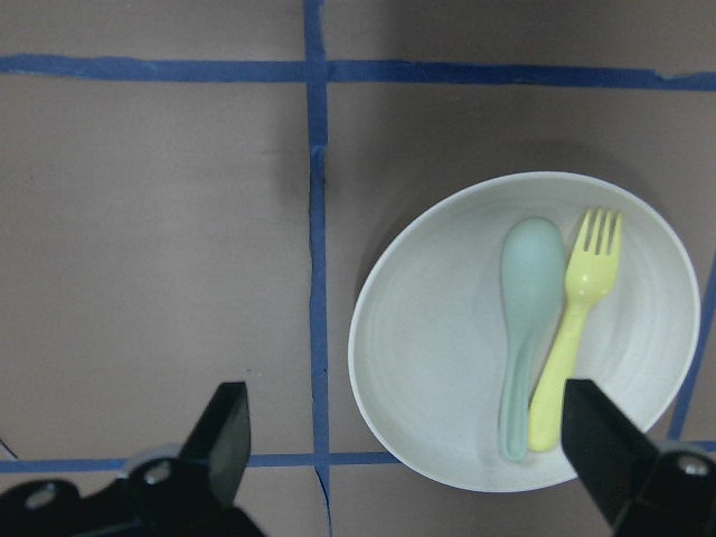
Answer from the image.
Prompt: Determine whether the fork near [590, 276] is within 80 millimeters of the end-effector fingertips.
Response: no

